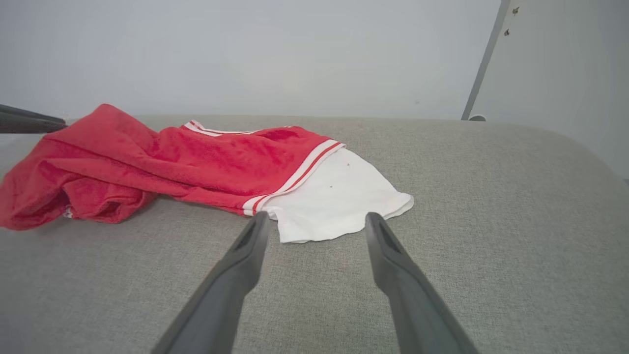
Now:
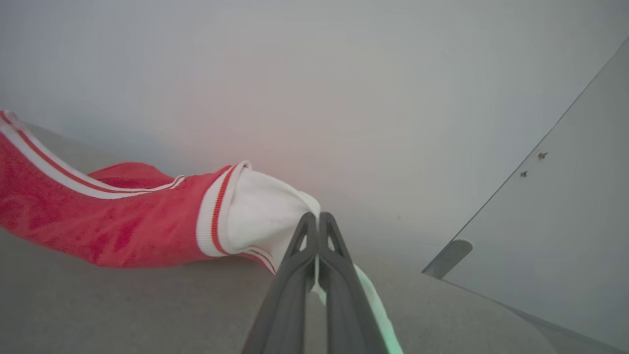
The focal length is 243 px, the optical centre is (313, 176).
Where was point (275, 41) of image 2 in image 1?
out of view
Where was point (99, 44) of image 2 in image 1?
[170, 36]
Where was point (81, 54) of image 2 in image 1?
[155, 50]
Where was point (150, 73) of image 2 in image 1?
[214, 47]
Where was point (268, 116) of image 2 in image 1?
[313, 51]
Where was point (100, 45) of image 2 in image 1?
[171, 36]
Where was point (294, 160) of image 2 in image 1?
[339, 87]
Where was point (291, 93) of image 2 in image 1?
[330, 23]
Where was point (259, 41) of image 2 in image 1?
out of view
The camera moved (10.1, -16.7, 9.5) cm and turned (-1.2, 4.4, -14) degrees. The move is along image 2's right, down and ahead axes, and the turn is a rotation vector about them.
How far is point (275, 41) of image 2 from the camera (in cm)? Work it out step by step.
Same point in image 1: out of view, so can't triangulate
Estimated depth ≈ 32.0 cm
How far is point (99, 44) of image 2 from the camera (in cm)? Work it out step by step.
Same point in image 1: (170, 36)
Lens distortion: too large to triangulate
Estimated depth ≈ 40.2 cm
